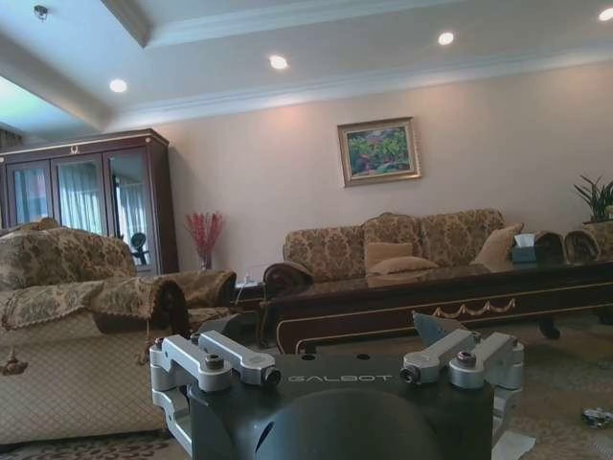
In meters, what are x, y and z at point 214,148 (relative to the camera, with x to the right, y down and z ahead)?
(-0.975, -0.903, 3.924)

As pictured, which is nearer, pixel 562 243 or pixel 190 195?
pixel 562 243

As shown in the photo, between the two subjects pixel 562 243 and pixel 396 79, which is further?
pixel 396 79

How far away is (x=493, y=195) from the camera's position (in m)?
3.72

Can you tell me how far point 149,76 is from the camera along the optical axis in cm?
342.5

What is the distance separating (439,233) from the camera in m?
3.41

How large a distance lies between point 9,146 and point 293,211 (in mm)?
2981

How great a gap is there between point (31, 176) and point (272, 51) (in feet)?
8.51

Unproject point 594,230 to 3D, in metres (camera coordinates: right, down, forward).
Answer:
(1.932, -0.030, 2.521)

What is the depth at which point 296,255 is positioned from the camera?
3.45 metres

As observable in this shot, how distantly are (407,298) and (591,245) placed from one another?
173.1cm

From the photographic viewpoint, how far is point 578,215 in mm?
3647

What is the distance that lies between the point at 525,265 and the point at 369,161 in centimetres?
228.3

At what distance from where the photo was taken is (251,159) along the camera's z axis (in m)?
3.89

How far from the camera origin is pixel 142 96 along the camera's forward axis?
380.1 centimetres

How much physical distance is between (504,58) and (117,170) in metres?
3.99

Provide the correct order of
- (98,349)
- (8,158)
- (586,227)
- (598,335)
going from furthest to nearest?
(8,158)
(586,227)
(598,335)
(98,349)

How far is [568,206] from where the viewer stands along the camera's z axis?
365.9 cm

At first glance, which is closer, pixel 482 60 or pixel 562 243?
pixel 562 243

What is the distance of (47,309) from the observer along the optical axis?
1.40 meters

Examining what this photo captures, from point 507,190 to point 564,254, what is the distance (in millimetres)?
1220

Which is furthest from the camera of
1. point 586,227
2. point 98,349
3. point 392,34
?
point 392,34

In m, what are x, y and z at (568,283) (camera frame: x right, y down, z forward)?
(1.119, 0.207, 1.606)
